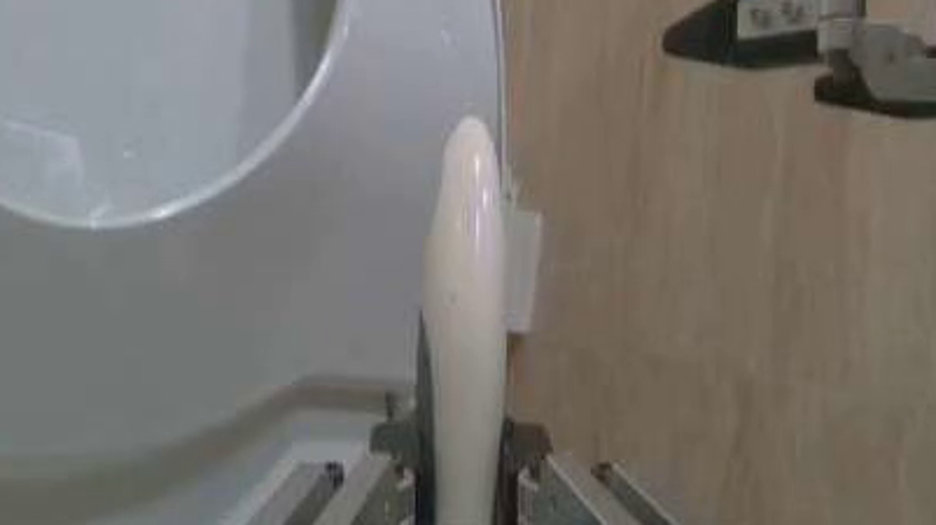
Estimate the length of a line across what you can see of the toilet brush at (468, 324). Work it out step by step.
Physical size ~ 1.8 cm
Opposite edges: (423, 326), (505, 324)
Size in pixels = sqrt((505 - 423)**2 + (326 - 324)**2) = 82 px
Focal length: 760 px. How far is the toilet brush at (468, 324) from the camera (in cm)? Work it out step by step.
Depth = focal length * physical size / size in pixels = 760 * 1.8 / 82 = 16.7 cm
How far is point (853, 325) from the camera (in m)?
0.548
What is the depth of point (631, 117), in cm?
63.8
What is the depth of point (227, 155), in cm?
32.3
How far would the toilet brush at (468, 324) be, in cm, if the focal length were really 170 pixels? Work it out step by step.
Depth = focal length * physical size / size in pixels = 170 * 1.8 / 82 = 3.7 cm
